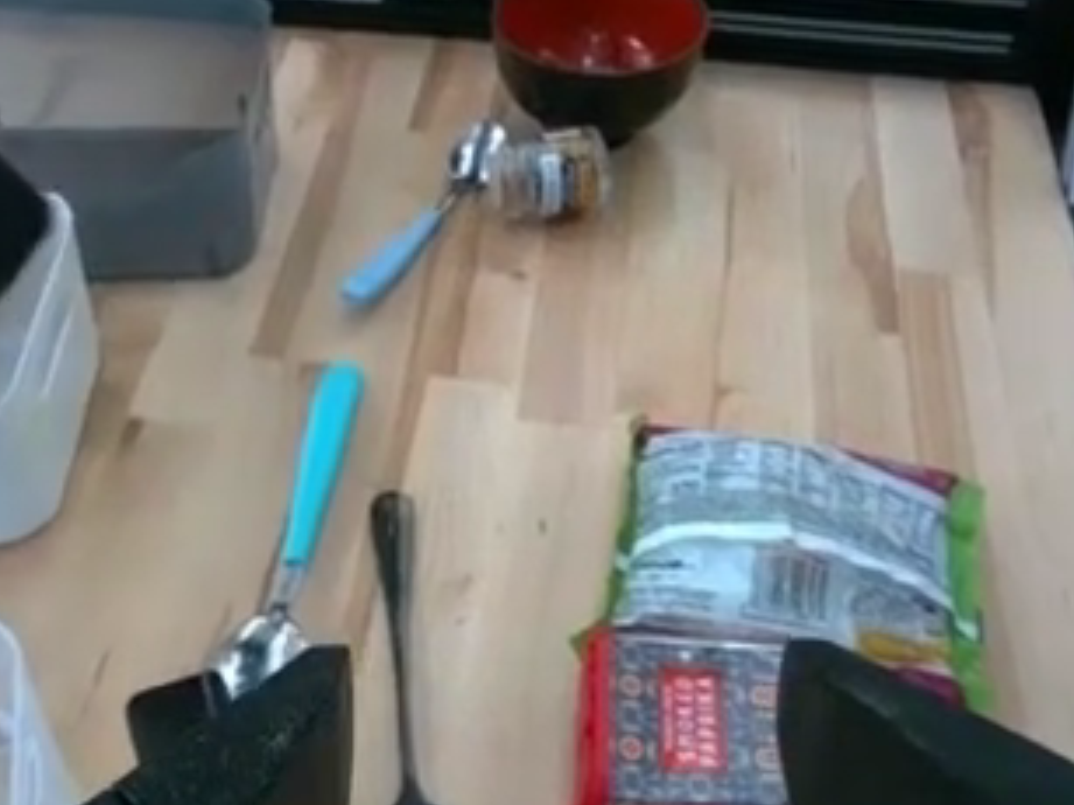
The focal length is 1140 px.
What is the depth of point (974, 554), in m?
0.45
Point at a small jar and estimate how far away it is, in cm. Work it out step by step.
Position in the image: (543, 169)
Edge pixels: (486, 182), (608, 170)
Size in the image = sqrt((608 - 486)^2 + (182 - 170)^2) = 123 px
Actual size ≈ 6.3 cm
Depth = focal length * actual size / size in the image = 1140 * 6.3 / 123 = 58.4 cm
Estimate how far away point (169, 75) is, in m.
0.64
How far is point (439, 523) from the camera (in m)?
0.48
